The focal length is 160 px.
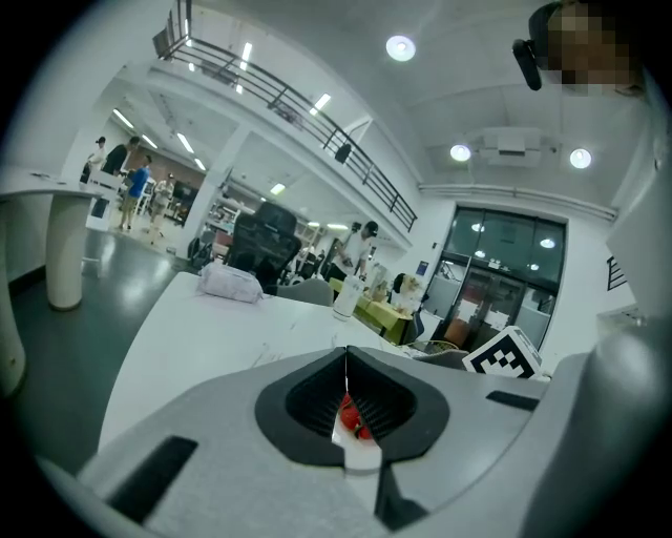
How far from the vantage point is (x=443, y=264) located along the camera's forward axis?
4431mm

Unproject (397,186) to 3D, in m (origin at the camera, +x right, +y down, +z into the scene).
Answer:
(1.762, -2.611, 4.524)

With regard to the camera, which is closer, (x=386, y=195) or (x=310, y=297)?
(x=310, y=297)

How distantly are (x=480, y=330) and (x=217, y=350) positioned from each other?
16.956 ft

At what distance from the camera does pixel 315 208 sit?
492.0 centimetres

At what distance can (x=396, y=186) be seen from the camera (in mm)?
4494

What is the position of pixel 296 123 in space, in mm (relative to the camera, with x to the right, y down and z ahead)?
(-925, -3026, 2543)

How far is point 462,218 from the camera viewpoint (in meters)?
4.356

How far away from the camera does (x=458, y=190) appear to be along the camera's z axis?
4.107 m

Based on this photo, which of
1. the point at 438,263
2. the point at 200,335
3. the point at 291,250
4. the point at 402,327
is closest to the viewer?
the point at 200,335

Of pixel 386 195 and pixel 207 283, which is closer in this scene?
pixel 207 283

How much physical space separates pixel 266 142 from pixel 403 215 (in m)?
4.341

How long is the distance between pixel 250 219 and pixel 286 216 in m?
0.261

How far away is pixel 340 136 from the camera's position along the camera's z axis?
10.289 ft

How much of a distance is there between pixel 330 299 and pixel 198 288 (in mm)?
993

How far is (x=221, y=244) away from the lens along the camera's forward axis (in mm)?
2531

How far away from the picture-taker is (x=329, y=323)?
559 millimetres

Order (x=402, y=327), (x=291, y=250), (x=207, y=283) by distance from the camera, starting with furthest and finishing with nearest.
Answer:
(x=402, y=327), (x=291, y=250), (x=207, y=283)

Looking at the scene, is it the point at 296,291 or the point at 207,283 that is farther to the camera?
the point at 296,291

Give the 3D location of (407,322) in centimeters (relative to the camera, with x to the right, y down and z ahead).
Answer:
(80.0, 63.4, 178.3)

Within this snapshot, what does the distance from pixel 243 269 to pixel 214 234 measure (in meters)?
2.020

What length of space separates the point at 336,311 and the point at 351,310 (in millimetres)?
62

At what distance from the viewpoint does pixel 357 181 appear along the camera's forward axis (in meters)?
3.414
